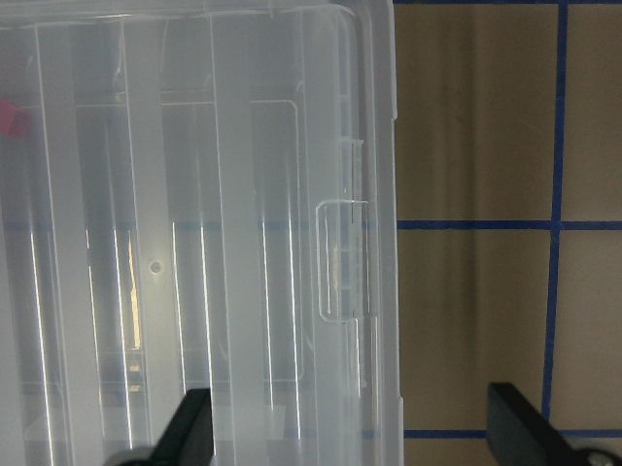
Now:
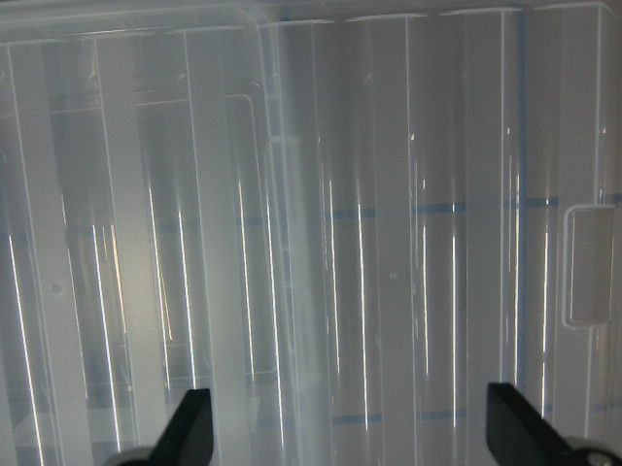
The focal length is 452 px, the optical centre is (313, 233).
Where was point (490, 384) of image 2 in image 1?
on the gripper
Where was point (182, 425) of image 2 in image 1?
on the gripper
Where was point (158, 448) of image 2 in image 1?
on the gripper
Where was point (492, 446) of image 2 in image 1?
on the gripper
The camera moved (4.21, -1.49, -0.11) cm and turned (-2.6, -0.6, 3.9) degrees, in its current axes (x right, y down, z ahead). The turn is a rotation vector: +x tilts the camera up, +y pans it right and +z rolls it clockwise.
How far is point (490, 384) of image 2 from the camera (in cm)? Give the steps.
In image 1: it moves with the camera, so can't triangulate
Depth ≈ 14.3 cm
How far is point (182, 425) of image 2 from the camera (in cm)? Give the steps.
In image 1: it moves with the camera, so can't triangulate
Depth ≈ 12.0 cm
